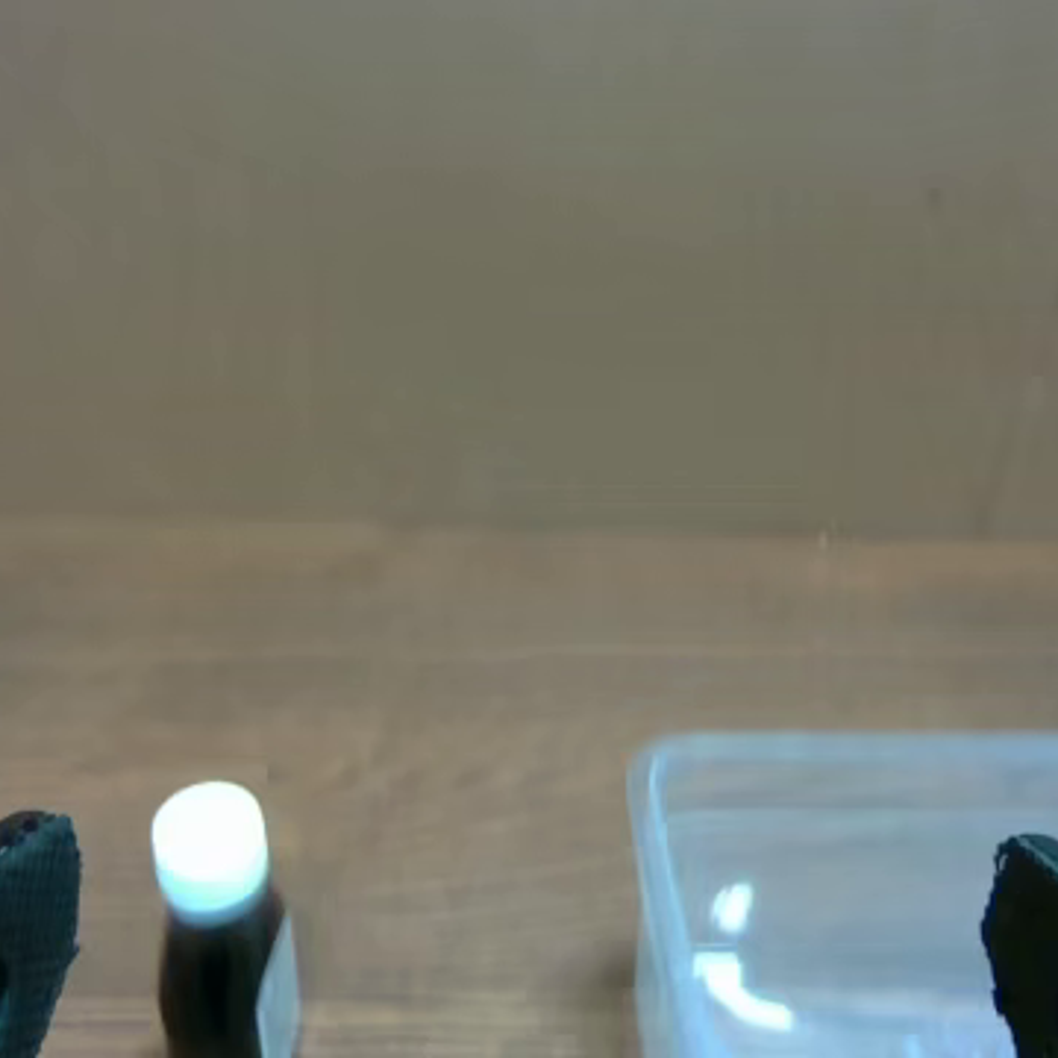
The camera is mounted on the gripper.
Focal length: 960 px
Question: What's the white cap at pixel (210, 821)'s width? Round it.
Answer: About 1 in.

